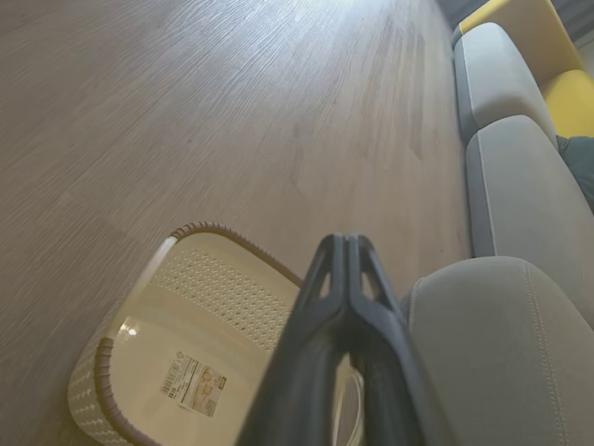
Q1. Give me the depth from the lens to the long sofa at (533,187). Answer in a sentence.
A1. It's 126.4 cm away.

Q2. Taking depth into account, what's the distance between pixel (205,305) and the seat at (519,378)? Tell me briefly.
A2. About 43.0 cm apart.

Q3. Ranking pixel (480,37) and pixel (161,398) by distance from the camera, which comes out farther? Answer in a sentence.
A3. Pixel (480,37), it's more distant.

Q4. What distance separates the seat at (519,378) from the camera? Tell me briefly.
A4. About 52.8 cm.

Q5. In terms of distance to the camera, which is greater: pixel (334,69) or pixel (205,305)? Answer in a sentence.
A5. The farther one is pixel (334,69).

